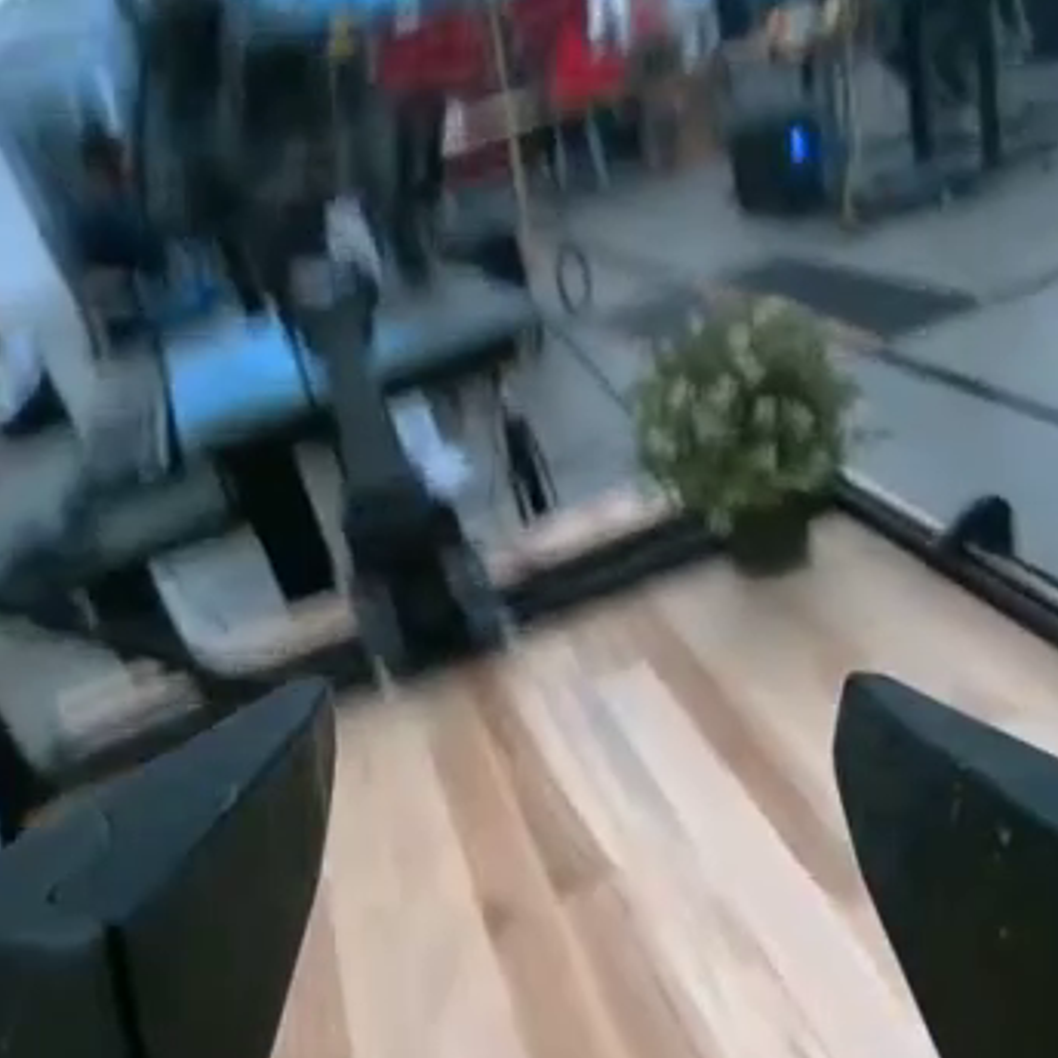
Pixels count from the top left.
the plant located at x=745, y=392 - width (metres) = 0.163
